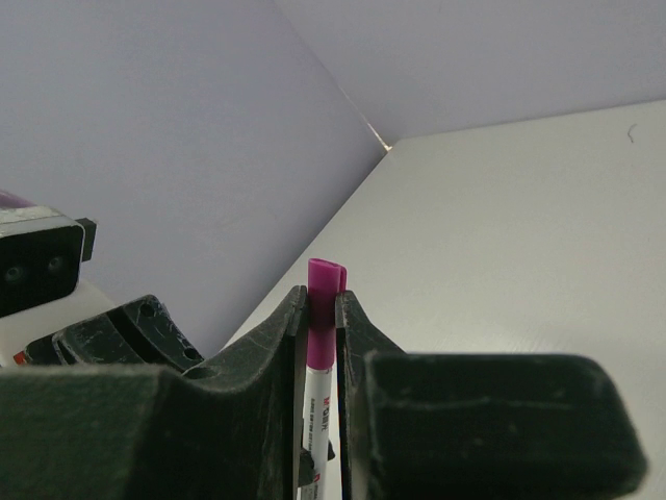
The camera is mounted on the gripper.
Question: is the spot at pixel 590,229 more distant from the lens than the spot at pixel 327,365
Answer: yes

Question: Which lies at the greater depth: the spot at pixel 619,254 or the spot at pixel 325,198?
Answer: the spot at pixel 325,198

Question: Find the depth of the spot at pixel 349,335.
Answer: 3.8 inches

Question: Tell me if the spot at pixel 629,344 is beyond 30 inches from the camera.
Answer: no

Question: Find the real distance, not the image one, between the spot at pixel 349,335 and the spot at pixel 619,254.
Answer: 15.1 inches

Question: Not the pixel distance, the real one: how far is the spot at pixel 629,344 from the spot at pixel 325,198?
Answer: 25.6 inches

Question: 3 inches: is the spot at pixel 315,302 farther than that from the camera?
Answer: yes

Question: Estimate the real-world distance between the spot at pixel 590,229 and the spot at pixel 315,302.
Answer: 15.0 inches

